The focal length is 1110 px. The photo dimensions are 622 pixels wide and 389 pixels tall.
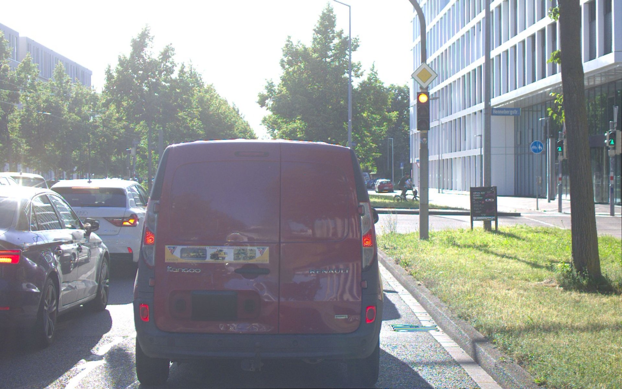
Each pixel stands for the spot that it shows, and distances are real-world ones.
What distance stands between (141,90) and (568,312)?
5835cm

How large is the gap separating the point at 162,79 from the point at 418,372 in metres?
60.2

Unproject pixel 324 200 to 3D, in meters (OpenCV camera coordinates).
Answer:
(0.11, 0.07, 7.51)

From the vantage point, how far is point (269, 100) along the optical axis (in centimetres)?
6971

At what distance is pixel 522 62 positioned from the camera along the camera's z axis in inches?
2877

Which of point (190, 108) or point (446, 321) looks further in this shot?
point (190, 108)

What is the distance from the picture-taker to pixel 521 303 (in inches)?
470

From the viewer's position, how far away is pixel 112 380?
8237 millimetres

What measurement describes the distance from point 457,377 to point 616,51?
45.8 metres

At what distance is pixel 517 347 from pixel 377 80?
200ft

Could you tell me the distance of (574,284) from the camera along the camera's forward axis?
534 inches

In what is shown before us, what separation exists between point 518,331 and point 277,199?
350cm

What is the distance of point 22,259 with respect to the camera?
9.11 meters

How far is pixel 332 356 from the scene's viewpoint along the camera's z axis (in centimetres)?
744

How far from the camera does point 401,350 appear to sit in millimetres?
10013

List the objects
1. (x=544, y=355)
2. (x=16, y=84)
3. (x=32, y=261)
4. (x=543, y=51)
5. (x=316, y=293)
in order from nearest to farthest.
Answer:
(x=316, y=293), (x=544, y=355), (x=32, y=261), (x=543, y=51), (x=16, y=84)

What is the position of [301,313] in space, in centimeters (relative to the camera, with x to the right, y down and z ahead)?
(-5, 82, 747)

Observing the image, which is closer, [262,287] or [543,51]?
[262,287]

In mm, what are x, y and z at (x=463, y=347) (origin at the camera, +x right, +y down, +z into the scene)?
(1437, 1452, 10303)

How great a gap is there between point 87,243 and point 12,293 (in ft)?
6.65

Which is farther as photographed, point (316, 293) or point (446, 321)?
point (446, 321)

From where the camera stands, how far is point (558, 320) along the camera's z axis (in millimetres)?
10544

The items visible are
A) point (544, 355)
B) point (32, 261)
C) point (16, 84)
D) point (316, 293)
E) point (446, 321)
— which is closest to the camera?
point (316, 293)
